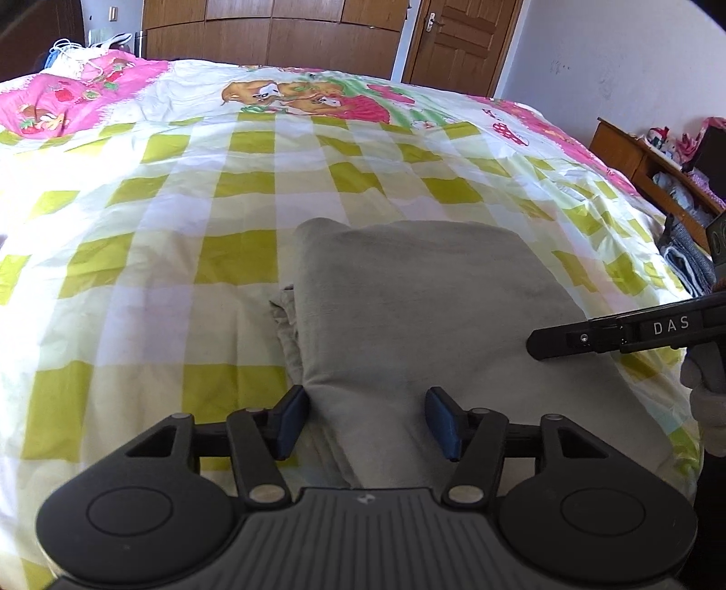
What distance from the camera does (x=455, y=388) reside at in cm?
16.0

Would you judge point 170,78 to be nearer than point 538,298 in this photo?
No

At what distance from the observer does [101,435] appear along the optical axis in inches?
4.64

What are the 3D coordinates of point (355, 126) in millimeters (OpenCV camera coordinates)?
(-15, -285, 454)

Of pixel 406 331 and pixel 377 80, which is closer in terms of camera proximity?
pixel 406 331

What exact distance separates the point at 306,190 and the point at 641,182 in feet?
5.39

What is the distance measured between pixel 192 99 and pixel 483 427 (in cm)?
73.8

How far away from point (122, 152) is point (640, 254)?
27.84 inches

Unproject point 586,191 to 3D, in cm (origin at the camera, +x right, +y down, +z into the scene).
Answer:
(39.3, -22.3, 48.1)

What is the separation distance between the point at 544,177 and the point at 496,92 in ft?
9.72

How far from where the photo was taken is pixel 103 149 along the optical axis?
10.77 inches

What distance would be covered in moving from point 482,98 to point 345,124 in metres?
1.03

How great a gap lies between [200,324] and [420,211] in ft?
0.69

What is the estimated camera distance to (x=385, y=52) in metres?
1.72

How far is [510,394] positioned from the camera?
0.16 meters

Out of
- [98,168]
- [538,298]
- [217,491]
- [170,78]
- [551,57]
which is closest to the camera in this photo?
[217,491]

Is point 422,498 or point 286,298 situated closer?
point 422,498

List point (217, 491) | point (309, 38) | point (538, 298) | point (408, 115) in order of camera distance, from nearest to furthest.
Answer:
1. point (217, 491)
2. point (538, 298)
3. point (408, 115)
4. point (309, 38)

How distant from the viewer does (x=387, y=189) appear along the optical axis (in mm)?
312

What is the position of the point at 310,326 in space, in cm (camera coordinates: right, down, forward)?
(-2.5, 0.5, 15.3)

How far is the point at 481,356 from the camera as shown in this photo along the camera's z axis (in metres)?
0.18

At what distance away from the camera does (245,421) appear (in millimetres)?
90

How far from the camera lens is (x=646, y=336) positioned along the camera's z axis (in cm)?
13.5
